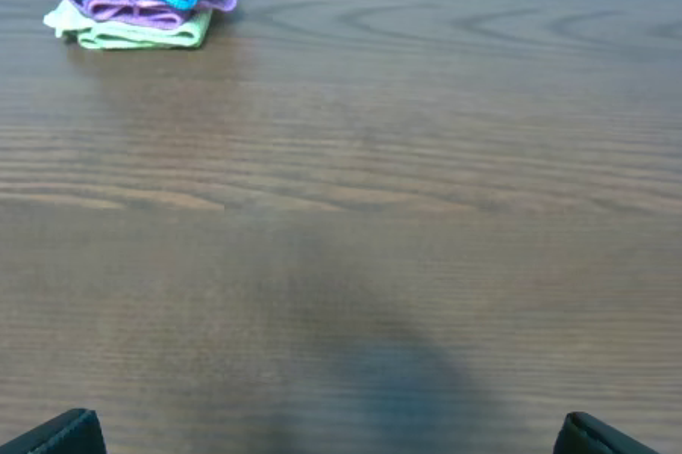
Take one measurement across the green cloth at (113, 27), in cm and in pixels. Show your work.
Actual span ≈ 13.9 cm
Edges: (44, 22), (206, 34)
Span in pixels = √((206 - 44)² + (34 - 22)²) = 162 px
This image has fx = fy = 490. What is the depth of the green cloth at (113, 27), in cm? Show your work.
Distance from the camera = focal length · actual span / span in pixels = 490 · 13.9 / 162 = 42.0 cm
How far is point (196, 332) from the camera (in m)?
0.25
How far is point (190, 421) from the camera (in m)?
0.22
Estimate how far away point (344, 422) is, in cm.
22.5
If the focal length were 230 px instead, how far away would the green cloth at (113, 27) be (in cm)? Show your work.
Distance from the camera = focal length · actual span / span in pixels = 230 · 13.9 / 162 = 19.7 cm
